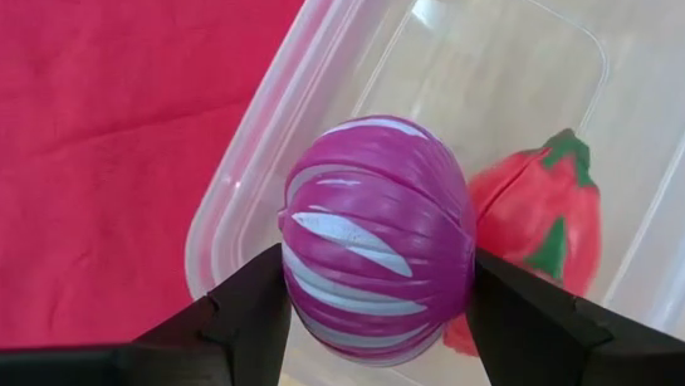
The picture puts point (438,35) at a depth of 16 centimetres.
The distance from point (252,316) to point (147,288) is 10 centimetres.
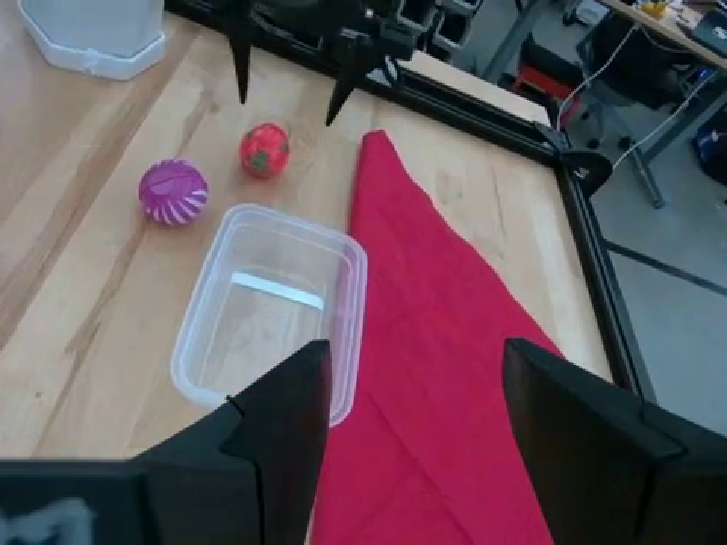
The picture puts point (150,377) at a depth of 34 centimetres.
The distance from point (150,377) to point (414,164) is 41 centimetres.
